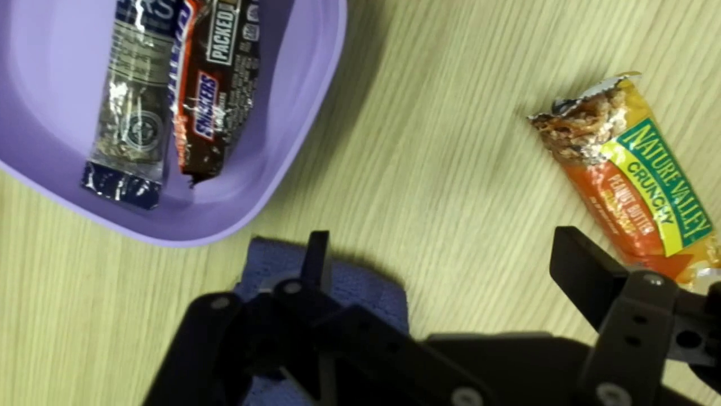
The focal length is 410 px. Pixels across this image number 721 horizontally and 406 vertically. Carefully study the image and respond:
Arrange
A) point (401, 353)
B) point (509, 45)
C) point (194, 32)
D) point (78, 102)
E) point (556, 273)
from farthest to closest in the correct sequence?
point (78, 102), point (509, 45), point (194, 32), point (556, 273), point (401, 353)

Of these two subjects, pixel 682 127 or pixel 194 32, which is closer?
pixel 194 32

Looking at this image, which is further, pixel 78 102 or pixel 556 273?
pixel 78 102

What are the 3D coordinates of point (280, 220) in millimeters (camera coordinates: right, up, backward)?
(-48, -10, -241)

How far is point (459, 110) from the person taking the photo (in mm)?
213

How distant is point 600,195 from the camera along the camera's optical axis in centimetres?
20.1

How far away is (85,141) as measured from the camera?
0.765 feet

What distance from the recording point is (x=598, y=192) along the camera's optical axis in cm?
20.1

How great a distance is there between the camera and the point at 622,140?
0.19 metres

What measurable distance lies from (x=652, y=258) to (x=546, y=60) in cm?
11.1

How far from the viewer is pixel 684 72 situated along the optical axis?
7.85 inches

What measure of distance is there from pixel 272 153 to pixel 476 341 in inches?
6.26

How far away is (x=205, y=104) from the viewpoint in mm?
192

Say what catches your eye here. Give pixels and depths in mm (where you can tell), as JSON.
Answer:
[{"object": "pale wood-grain table", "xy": [450, 146], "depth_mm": 218}, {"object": "shallow lilac plastic plate", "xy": [50, 73], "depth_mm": 226}, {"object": "orange-and-green foil-wrapped granola bar", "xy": [636, 186], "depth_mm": 195}, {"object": "clear-and-navy wrapped bar", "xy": [134, 101]}, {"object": "crumpled navy-blue cloth", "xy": [361, 282], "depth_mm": 234}]

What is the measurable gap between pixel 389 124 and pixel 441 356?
0.15 metres

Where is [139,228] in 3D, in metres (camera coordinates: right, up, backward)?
(-0.116, -0.013, -0.215)

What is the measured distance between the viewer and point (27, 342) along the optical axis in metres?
0.28

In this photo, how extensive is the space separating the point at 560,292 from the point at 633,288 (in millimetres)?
132
